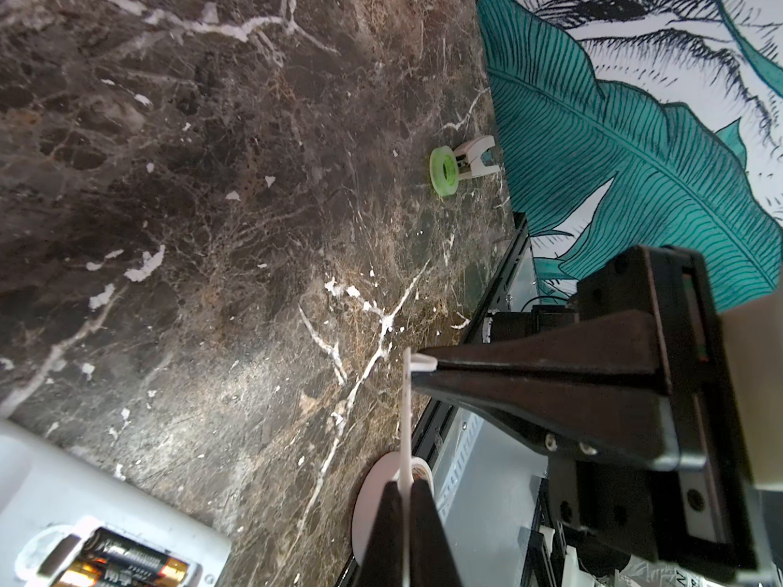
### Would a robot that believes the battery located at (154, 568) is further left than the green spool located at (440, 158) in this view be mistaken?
no

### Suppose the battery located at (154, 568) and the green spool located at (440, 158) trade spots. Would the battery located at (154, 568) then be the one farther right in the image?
yes

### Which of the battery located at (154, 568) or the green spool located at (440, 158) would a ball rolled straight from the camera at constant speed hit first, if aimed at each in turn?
the battery

